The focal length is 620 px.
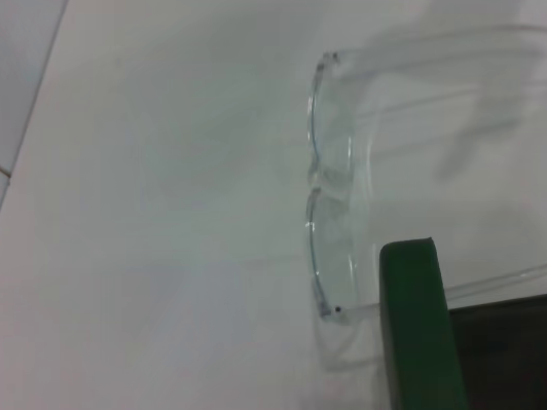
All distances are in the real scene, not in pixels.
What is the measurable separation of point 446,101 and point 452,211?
0.067 meters

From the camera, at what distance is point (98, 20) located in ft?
1.710

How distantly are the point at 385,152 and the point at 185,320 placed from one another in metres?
0.139

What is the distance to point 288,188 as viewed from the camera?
351mm

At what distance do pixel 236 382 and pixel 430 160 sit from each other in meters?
0.147

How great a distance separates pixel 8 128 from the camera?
460 mm

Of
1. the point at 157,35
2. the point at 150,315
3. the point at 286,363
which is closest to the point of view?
the point at 286,363

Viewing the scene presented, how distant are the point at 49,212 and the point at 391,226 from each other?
239 millimetres

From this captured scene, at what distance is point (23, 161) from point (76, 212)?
8.2cm

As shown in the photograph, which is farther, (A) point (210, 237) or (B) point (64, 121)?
(B) point (64, 121)

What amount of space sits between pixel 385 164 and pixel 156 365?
0.160 metres

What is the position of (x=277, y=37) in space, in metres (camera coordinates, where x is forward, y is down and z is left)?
(0.418, -0.112, -0.002)

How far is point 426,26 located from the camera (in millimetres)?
367

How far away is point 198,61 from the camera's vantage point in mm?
441

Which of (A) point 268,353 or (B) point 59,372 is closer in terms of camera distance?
(A) point 268,353

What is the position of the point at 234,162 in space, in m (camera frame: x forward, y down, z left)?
(0.378, -0.026, 0.023)

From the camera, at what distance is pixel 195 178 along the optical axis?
0.385m

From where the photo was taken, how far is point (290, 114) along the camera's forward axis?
37.8 cm

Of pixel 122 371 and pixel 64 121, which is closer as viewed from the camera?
pixel 122 371

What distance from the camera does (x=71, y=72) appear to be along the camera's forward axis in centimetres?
49.8

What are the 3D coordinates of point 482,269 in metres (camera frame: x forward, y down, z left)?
(0.282, 0.029, -0.092)

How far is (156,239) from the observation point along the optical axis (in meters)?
0.373

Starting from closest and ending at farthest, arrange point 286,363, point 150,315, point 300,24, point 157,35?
point 286,363, point 150,315, point 300,24, point 157,35
